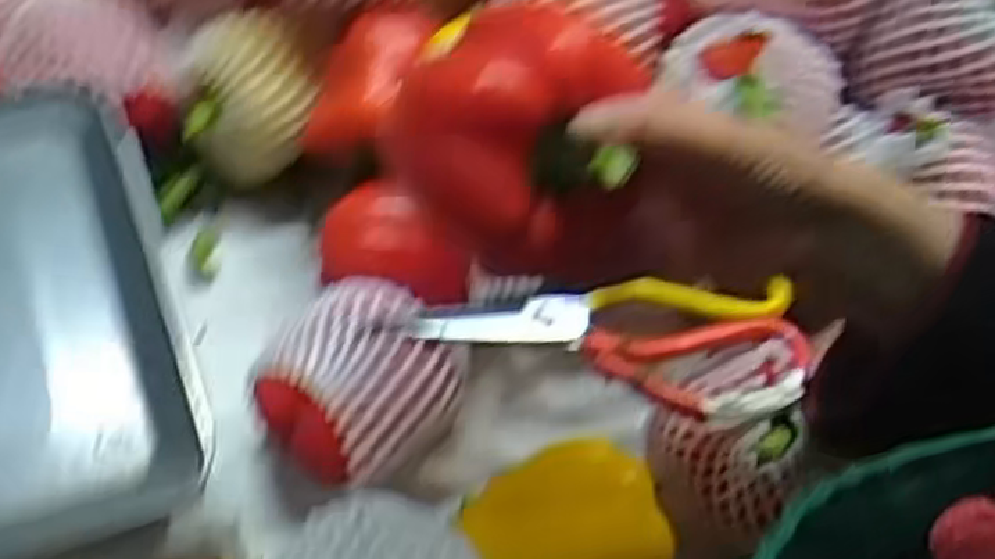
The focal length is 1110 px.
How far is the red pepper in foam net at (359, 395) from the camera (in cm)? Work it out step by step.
Endpoints: (274, 444), (422, 305)
Physical size ≈ 10.6 cm
Size in pixels = √((422 - 274)² + (444 - 305)²) = 203 px
Depth = focal length · physical size / size in pixels = 1110 · 10.6 / 203 = 58.0 cm
